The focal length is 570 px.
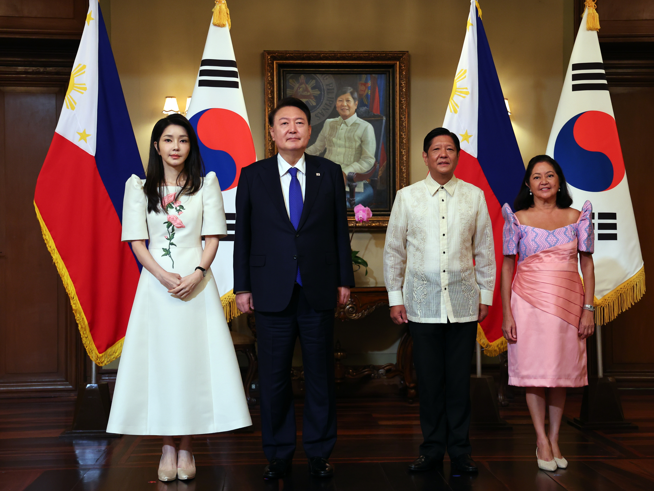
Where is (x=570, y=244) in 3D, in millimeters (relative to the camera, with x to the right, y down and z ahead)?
(1099, -5, 2532)

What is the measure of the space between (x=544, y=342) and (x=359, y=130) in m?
2.50

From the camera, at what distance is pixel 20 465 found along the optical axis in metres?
2.76

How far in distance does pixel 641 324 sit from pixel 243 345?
3.21m

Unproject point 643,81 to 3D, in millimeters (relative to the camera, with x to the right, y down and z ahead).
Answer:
(2588, -1342, 4568)

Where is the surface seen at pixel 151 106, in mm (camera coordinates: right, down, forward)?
(-1359, -1076, 4447)

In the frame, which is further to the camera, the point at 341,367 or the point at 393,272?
the point at 341,367

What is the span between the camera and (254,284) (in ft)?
7.96

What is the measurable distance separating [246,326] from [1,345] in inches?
75.0

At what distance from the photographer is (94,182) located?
3246mm

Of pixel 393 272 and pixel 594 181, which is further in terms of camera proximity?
pixel 594 181

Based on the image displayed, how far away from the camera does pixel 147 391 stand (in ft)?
7.81

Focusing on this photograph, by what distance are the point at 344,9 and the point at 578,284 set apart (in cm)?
299

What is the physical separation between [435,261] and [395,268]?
0.63 ft

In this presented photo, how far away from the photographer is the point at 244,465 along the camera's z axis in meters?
2.68

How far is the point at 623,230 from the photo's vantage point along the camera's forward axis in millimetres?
3485

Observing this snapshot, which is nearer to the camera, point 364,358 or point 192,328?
point 192,328

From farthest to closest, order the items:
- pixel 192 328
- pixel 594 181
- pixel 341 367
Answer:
pixel 341 367, pixel 594 181, pixel 192 328

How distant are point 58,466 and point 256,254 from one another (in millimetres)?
1445

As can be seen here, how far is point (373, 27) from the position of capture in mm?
4503

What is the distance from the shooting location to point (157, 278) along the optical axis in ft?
7.77

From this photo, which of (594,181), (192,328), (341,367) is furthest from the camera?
(341,367)

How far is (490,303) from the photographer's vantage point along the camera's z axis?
2.55m
